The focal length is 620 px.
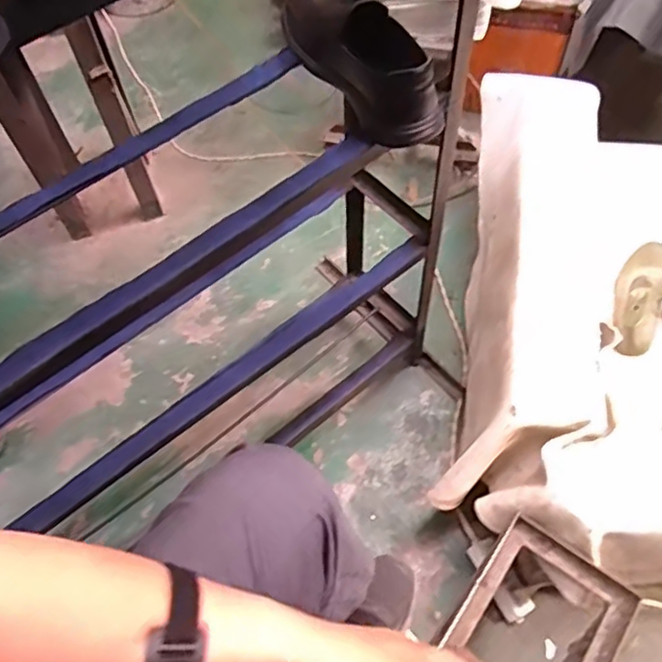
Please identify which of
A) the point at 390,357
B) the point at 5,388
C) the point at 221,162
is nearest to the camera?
the point at 5,388

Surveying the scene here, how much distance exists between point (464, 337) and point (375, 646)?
0.97 meters

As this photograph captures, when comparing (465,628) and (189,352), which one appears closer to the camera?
(465,628)

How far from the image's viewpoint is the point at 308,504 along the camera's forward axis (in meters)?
0.46

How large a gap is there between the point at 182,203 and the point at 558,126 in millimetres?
882

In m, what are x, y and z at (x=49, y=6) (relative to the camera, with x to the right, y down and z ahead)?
(-0.171, -0.197, 0.367)

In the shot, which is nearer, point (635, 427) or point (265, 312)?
point (635, 427)

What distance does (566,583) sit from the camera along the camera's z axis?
0.92 metres

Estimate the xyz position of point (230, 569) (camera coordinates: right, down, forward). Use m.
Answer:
(-0.068, 0.161, 0.427)

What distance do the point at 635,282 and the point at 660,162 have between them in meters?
0.32

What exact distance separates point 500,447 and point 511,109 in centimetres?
71.7

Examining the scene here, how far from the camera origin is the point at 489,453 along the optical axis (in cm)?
95.5

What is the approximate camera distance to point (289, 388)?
128.2 cm

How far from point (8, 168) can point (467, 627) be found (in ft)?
5.15

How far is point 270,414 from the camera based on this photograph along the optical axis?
126.8 cm

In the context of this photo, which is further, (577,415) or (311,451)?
(311,451)

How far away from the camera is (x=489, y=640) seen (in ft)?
3.62

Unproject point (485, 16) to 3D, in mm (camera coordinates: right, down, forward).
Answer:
(317, -645, 1251)

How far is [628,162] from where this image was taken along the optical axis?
4.045ft

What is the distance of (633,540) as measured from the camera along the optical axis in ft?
2.85

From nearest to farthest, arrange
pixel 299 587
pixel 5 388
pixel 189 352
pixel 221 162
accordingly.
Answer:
1. pixel 299 587
2. pixel 5 388
3. pixel 189 352
4. pixel 221 162

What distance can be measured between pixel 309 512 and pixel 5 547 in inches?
7.84

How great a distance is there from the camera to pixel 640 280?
3.582 ft
